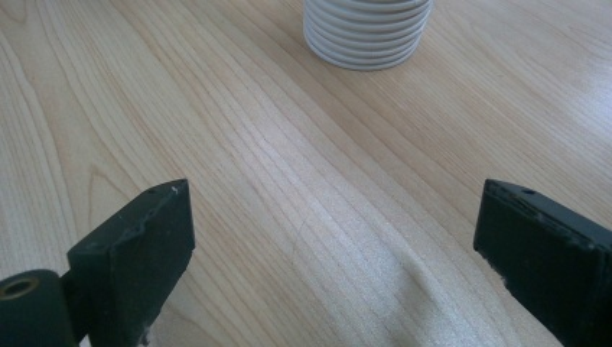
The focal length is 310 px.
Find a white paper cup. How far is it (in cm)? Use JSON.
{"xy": [363, 32], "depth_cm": 15.9}
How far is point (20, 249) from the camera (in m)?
0.13
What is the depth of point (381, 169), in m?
0.15
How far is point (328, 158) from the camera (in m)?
0.15
